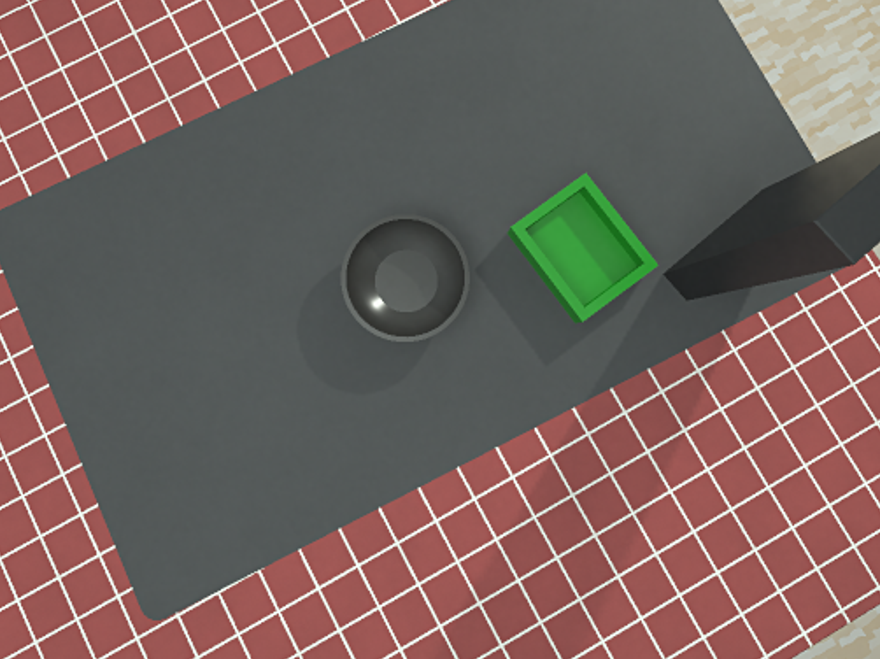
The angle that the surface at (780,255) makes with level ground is 90°.
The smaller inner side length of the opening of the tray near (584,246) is 2 inches.
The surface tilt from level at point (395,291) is 0°.
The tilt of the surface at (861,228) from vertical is 90°.
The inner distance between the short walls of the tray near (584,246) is 3 inches.
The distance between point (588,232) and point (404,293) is 6 inches.
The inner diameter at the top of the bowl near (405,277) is 3 inches.
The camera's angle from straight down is 3°.
